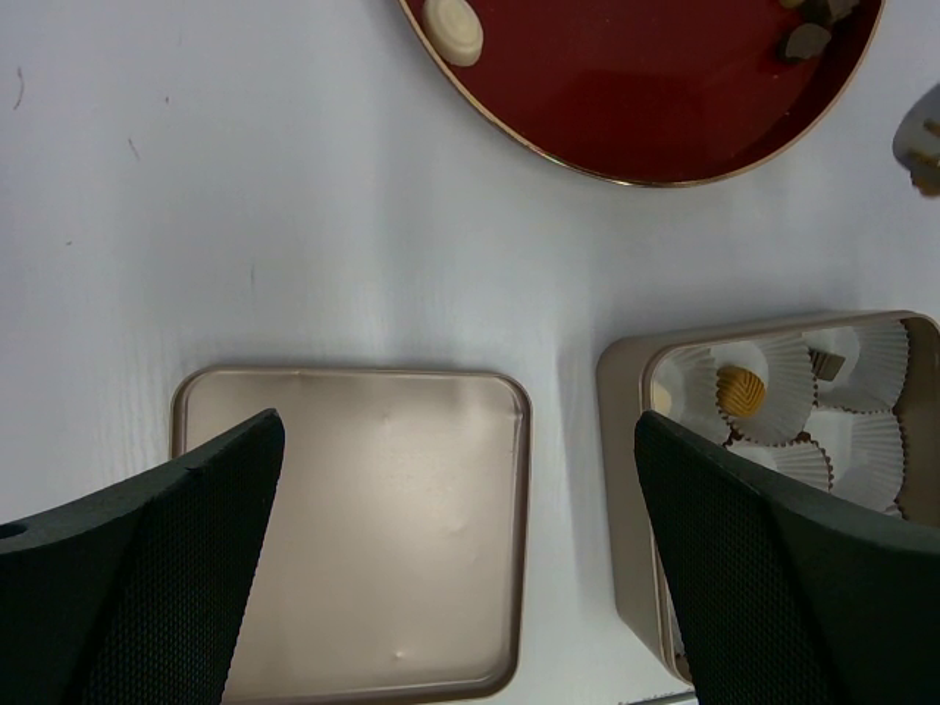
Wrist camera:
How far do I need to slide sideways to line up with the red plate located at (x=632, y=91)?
That's 0.097 m right.

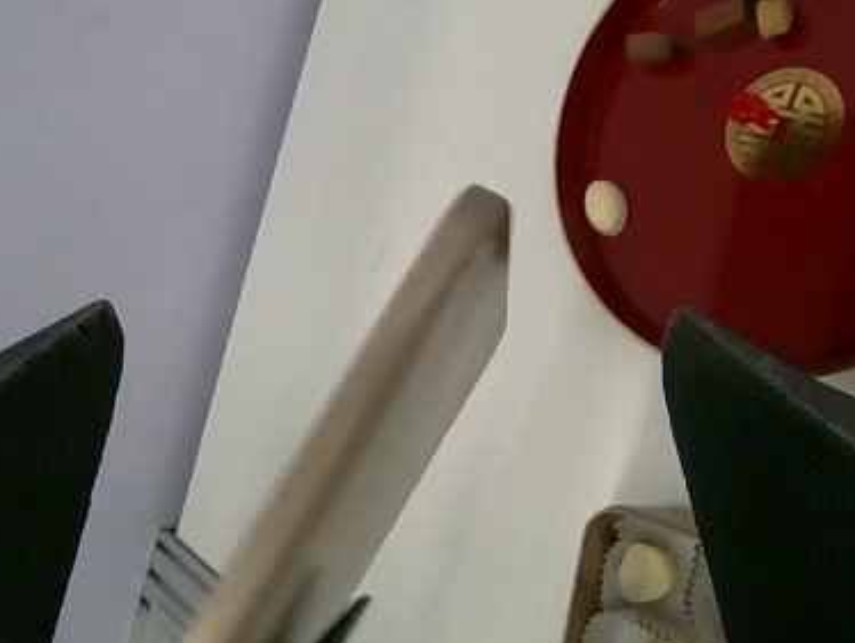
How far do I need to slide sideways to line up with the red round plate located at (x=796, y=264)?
That's 0.219 m right.

